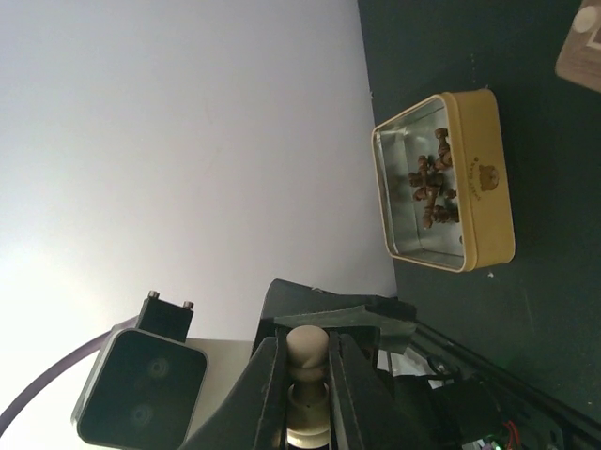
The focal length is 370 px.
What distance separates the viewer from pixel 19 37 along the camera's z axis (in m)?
0.590

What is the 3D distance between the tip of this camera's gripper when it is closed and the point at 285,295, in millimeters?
60

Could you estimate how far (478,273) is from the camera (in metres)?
0.428

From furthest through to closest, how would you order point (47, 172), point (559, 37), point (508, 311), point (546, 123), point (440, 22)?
1. point (47, 172)
2. point (440, 22)
3. point (508, 311)
4. point (546, 123)
5. point (559, 37)

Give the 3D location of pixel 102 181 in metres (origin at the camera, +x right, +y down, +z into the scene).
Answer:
(-0.331, -0.076, 0.623)

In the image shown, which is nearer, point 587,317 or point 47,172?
point 587,317

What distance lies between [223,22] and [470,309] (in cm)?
61.2

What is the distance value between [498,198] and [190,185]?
0.486 meters

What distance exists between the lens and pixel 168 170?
2.107 feet

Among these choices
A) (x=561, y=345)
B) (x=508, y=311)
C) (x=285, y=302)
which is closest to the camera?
(x=285, y=302)

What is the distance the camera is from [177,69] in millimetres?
638

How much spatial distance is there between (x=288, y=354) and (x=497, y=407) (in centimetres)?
42.7

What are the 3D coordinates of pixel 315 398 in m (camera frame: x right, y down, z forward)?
(0.004, 0.039, 0.082)

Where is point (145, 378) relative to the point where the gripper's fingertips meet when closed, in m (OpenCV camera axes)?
(-0.063, 0.027, 0.049)

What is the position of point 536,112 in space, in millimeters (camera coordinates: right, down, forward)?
(208, -98, 315)

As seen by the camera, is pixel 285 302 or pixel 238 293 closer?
pixel 285 302

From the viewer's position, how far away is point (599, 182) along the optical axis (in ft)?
0.893

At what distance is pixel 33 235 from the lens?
605mm

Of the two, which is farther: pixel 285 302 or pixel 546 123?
pixel 546 123

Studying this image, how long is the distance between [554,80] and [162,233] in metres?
0.581

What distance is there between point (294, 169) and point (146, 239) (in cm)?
29.2

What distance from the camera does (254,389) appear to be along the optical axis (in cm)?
6.4

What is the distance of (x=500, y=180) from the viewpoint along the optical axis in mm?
357

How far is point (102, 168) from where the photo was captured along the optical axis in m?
0.622

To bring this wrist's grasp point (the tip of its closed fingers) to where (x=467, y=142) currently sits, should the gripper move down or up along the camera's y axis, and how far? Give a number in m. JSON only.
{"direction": "up", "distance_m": 0.114}

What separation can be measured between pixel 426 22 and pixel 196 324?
58.6cm

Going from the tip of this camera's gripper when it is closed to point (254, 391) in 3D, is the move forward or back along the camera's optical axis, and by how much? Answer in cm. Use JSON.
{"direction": "back", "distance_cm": 3.2}
